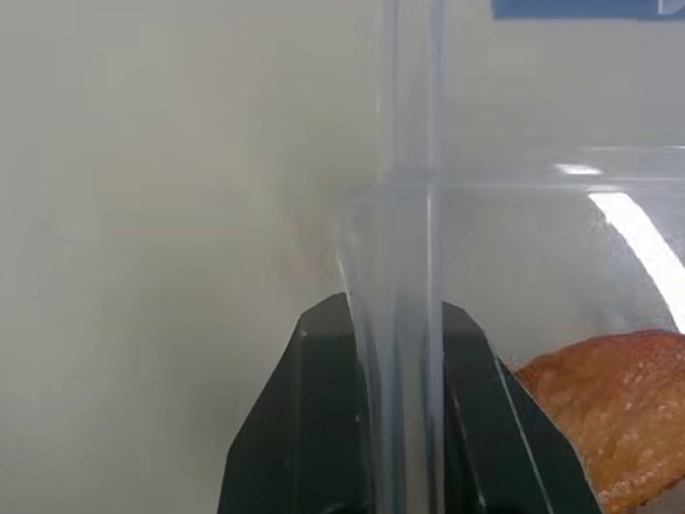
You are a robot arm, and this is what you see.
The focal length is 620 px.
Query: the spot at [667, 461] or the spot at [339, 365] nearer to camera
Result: spot at [339, 365]
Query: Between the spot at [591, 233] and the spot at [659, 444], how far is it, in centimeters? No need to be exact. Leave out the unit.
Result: 5
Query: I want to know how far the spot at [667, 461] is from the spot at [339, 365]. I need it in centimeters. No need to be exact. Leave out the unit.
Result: 6
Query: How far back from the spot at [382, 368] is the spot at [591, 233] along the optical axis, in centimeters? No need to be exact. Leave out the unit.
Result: 5
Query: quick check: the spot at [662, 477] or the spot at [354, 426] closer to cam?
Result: spot at [354, 426]
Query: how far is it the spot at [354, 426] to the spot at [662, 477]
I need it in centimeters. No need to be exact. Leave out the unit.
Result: 6
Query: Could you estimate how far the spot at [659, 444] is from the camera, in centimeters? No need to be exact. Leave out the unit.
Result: 10
